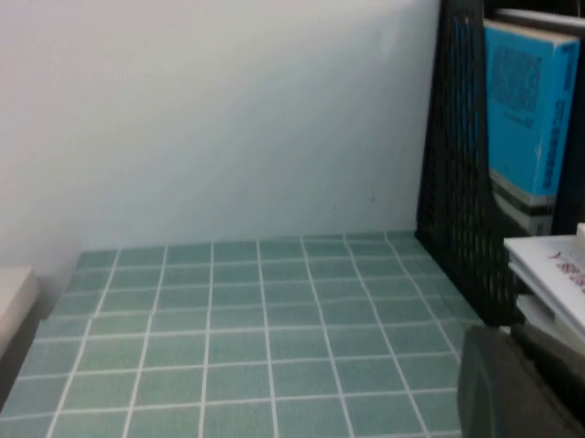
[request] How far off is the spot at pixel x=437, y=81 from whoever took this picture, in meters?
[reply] Roughly 0.563 meters from the viewpoint.
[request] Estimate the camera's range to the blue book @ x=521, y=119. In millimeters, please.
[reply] Around 408 millimeters.
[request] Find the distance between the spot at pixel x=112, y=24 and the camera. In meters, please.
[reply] Estimated at 0.530 meters.
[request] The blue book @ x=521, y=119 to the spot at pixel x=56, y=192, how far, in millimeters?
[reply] I get 460 millimeters.
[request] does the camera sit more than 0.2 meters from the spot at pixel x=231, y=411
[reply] Yes
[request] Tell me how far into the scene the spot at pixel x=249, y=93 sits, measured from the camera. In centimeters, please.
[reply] Approximately 57.4 centimeters.
